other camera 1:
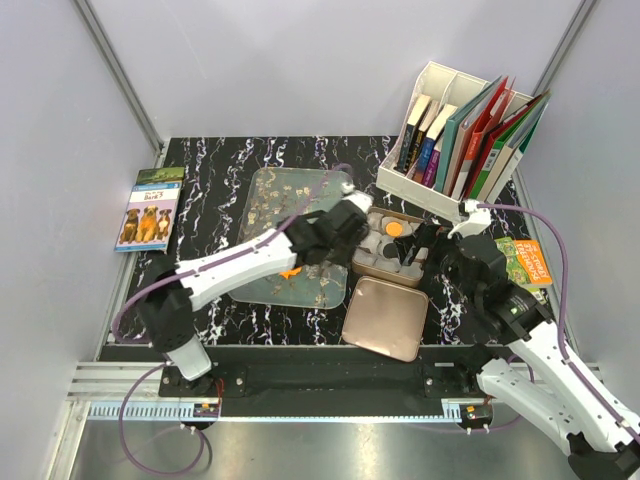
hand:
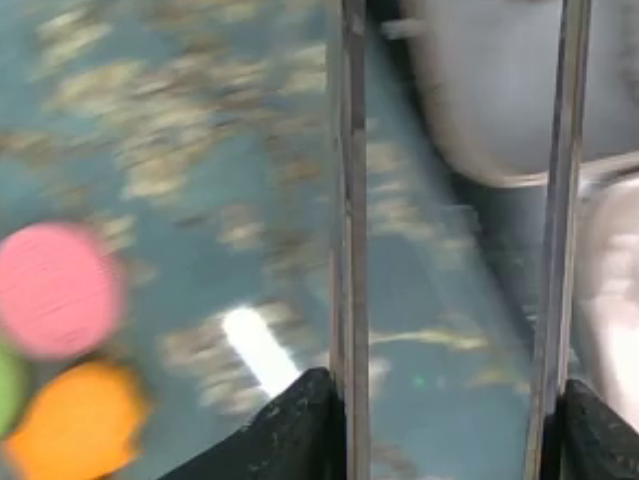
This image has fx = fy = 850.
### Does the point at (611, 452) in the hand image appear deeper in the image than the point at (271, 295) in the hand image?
nope

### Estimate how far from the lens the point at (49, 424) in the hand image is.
~29.0 centimeters

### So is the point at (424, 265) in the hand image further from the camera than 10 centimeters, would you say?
yep

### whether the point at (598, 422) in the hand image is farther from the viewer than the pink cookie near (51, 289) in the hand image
nope

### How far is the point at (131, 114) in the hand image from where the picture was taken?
~29.1 centimeters

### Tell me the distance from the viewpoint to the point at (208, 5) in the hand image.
~28.4 centimeters

